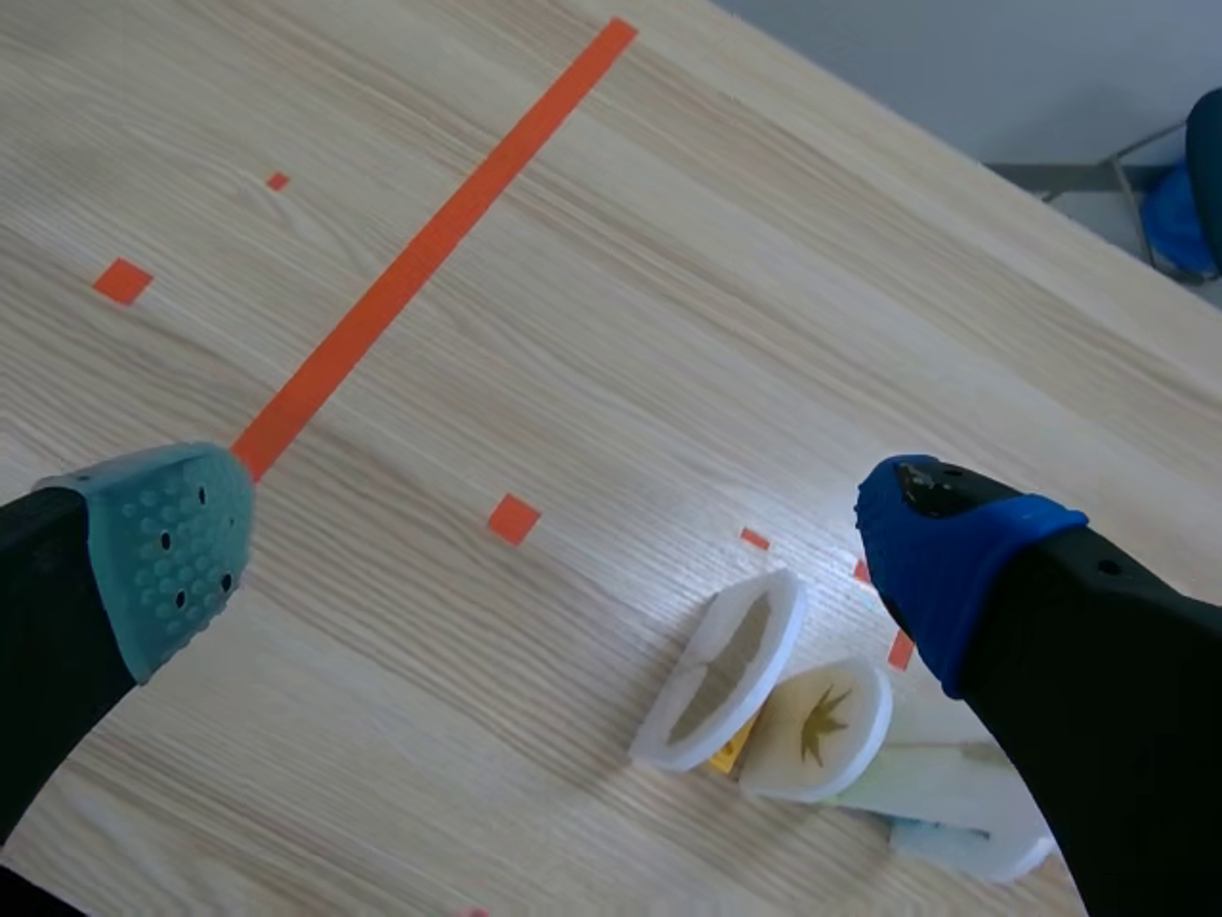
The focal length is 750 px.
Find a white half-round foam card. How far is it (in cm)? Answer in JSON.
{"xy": [728, 669], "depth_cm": 28.3}
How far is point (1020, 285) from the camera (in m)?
0.489
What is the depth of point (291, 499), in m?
0.333
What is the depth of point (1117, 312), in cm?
50.2
